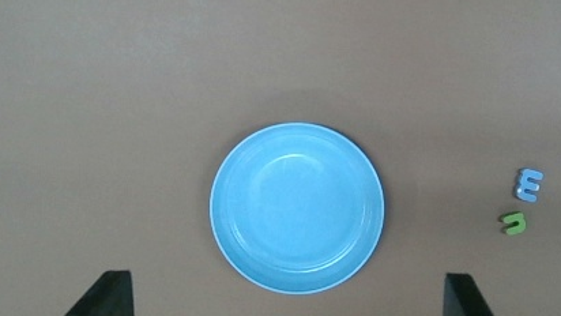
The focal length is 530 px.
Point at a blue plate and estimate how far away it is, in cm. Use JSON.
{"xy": [297, 196], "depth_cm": 62.3}
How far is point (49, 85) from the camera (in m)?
0.623
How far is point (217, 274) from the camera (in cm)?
63.3
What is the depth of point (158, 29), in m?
0.619
